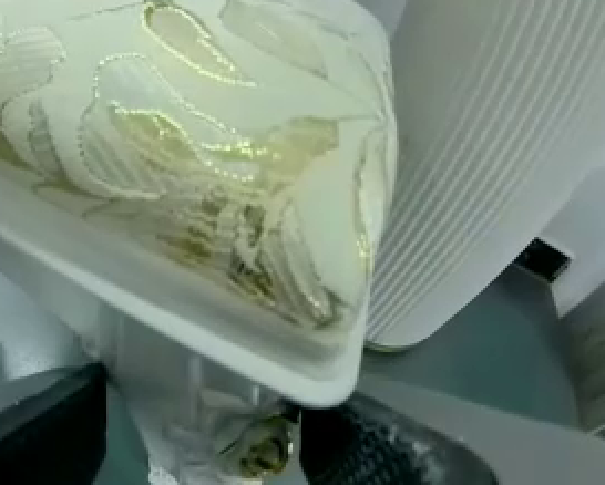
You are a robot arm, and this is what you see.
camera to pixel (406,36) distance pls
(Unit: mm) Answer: 316 millimetres
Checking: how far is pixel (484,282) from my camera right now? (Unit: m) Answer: 0.418 metres
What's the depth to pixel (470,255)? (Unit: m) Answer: 0.371 metres
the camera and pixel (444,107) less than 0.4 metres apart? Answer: yes
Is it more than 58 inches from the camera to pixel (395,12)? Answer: no
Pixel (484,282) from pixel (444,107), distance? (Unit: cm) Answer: 23.0 centimetres
